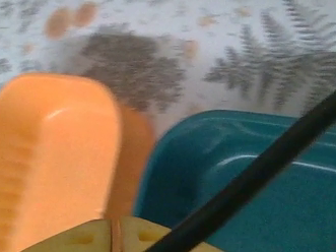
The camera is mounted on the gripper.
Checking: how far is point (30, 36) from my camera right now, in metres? It's roughly 0.453 m from the lens.
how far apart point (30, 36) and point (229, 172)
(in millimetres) ~295 mm
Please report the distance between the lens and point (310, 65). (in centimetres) 28.7 cm from the camera.
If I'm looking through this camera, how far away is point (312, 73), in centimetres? Depth: 28.5 cm.
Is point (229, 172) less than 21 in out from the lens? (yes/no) yes
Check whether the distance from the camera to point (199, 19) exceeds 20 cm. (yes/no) yes
